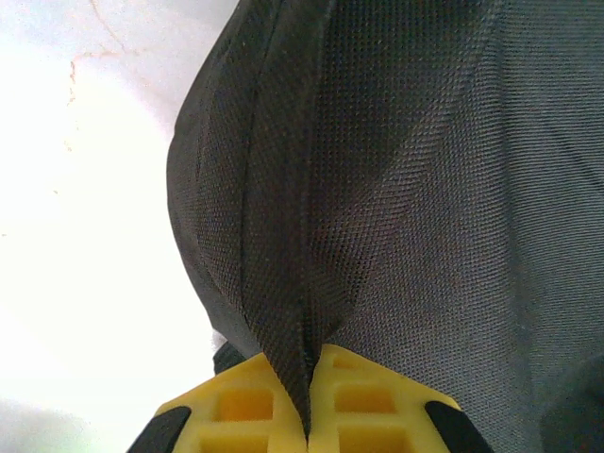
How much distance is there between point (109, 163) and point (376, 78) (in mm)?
160

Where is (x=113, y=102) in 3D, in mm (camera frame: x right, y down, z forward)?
(-98, -63, 190)

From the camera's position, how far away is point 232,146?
0.081 metres

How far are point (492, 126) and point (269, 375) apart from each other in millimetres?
107

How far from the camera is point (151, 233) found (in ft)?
0.684

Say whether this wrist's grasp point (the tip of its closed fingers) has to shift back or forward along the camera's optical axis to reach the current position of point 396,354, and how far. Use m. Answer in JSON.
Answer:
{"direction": "forward", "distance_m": 0.033}

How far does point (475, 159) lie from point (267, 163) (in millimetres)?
81

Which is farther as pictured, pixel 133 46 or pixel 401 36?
pixel 133 46

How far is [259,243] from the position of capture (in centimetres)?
7.6

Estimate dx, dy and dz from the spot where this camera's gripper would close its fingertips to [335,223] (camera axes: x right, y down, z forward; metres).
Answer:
(0.007, -0.035, 0.000)

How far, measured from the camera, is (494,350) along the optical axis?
0.443 feet

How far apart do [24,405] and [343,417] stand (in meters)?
0.236

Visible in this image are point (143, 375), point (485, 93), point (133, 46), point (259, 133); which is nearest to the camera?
point (259, 133)

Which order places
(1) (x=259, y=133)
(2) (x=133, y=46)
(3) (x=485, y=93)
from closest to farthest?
(1) (x=259, y=133) → (3) (x=485, y=93) → (2) (x=133, y=46)

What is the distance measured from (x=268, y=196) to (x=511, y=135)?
0.331ft

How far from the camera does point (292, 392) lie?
0.067 m

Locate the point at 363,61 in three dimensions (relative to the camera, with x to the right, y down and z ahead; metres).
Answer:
(0.015, -0.040, 0.091)

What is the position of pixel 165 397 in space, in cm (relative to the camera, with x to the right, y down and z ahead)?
(-8.6, 10.9, 23.1)

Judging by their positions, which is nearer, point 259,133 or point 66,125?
point 259,133

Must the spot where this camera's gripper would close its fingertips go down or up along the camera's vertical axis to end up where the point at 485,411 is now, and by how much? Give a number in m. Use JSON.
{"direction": "down", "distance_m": 0.035}

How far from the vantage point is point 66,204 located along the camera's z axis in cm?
19.5

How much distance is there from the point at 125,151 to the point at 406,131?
15.9cm

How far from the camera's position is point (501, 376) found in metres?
0.138

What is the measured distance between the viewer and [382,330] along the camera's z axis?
0.410ft

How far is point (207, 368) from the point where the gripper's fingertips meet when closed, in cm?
16.3

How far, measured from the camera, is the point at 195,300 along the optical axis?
8.76 inches
